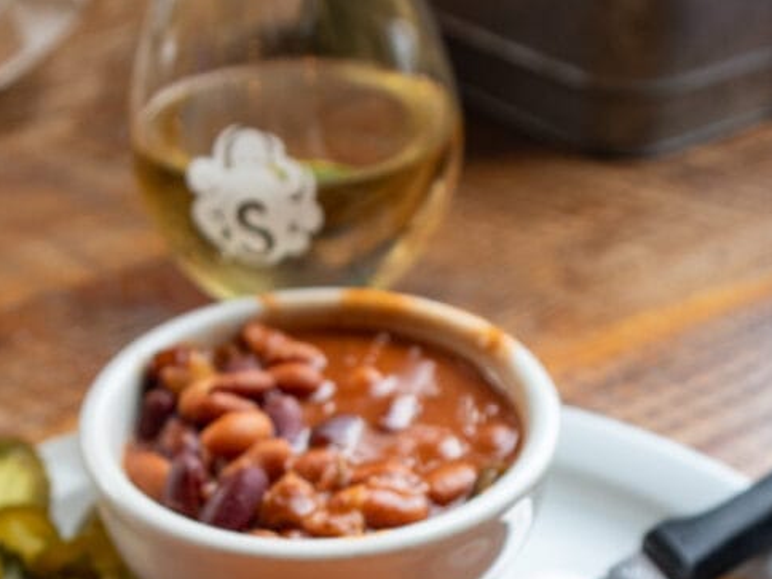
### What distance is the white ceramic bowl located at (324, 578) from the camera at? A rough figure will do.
approx. 485 mm

